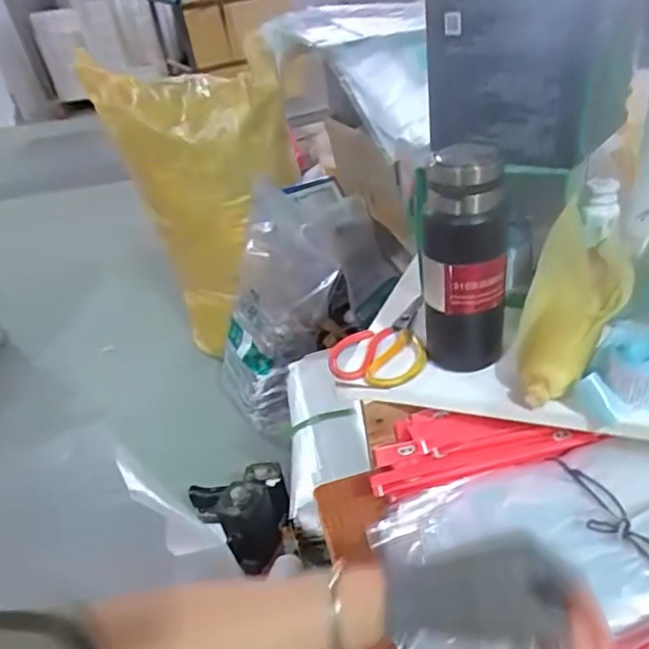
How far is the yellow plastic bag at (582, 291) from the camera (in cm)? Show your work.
Endpoints: (583, 222), (523, 404)
True span: about 18.8 cm
Span in pixels = sqrt((583 - 523)^2 + (404 - 222)^2) = 192 px
Focal length: about 570 px
Distance from the camera = focal length * true span / span in pixels = 570 * 18.8 / 192 = 55.8 cm
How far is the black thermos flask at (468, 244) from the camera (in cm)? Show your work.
Endpoints: (463, 143), (463, 372)
True span: about 23.0 cm
Span in pixels = 372 - 143 = 229 px
Distance from the camera = focal length * true span / span in pixels = 570 * 23.0 / 229 = 57.2 cm
